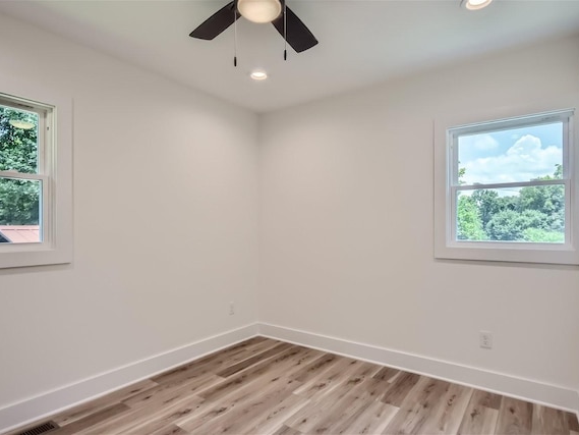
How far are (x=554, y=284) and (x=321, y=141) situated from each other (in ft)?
7.43

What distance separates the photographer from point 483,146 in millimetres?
2775

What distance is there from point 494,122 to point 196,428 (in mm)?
2975

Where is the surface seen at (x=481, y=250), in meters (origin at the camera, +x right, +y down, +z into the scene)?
(1.46, 0.25, 2.66)

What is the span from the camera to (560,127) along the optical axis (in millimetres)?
2488

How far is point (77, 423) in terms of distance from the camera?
220 centimetres

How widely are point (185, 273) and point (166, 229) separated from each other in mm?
452

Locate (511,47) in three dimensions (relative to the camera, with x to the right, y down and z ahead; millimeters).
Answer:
(1598, -1224, 2515)

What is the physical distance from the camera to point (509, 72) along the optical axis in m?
2.58

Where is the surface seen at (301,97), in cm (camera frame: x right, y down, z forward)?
(12, -120, 351)

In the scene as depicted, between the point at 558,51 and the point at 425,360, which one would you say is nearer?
the point at 558,51

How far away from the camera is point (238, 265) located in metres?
3.77

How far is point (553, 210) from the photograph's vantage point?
2.50 metres

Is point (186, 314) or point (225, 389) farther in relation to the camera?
point (186, 314)

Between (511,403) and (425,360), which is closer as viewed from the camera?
(511,403)

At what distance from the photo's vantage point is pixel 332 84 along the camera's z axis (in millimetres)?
3168

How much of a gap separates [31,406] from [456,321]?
9.96 feet

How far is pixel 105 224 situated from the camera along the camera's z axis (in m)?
2.64

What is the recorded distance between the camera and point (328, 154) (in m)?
3.51

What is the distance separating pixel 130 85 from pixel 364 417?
299cm

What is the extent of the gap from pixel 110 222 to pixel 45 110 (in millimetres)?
869

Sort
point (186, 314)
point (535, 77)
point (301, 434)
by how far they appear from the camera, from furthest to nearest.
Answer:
point (186, 314) → point (535, 77) → point (301, 434)

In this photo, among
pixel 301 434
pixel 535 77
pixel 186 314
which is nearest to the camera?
pixel 301 434
